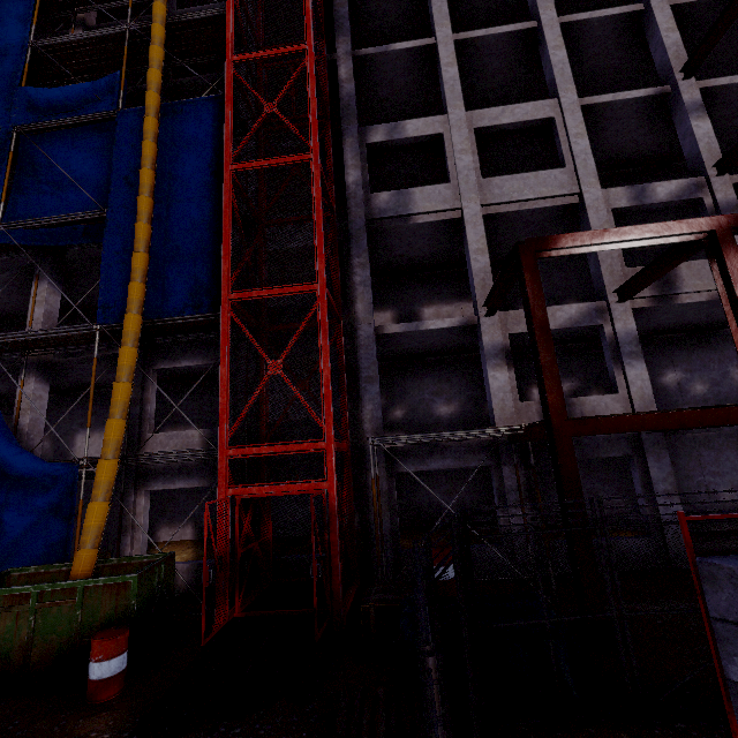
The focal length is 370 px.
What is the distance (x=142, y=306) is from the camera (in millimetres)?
10648

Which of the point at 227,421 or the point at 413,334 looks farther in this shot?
the point at 413,334

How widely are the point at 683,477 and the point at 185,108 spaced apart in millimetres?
22449

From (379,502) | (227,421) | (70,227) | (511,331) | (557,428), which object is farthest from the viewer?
(70,227)

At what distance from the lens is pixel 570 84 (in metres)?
13.4

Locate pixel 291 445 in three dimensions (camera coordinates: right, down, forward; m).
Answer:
(-1.82, 1.80, 8.64)

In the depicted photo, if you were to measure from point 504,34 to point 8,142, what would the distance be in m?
19.1

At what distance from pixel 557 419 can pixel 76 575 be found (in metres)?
10.6

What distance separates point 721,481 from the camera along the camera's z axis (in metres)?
13.8

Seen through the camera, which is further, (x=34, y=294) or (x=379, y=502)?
(x=34, y=294)

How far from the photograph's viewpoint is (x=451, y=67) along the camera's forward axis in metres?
14.1

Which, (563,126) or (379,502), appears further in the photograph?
(563,126)

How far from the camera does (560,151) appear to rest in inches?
519

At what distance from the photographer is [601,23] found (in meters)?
14.6

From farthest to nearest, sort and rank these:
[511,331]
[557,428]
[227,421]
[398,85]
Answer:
[398,85] > [511,331] > [227,421] > [557,428]

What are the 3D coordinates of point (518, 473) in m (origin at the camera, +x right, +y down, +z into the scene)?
(4.25, 2.97, 10.51)

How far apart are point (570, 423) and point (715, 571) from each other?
3772 millimetres

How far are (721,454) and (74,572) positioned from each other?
20.7 metres

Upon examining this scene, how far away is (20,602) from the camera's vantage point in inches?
271

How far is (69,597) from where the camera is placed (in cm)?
699

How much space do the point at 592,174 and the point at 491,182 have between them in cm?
329

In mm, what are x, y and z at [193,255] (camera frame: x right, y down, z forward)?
(-5410, -3494, 11352)

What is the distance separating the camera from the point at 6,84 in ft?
45.2
